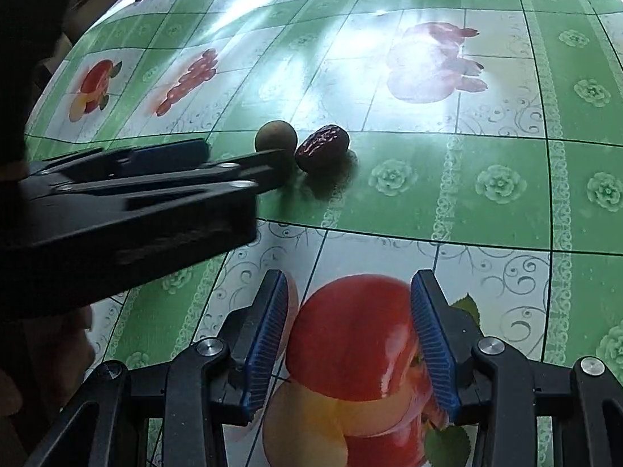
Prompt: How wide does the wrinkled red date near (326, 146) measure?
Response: approximately 1.8 cm

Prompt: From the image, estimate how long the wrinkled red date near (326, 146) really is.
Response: approximately 2.9 cm

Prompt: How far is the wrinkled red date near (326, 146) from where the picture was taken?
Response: approximately 16.8 cm

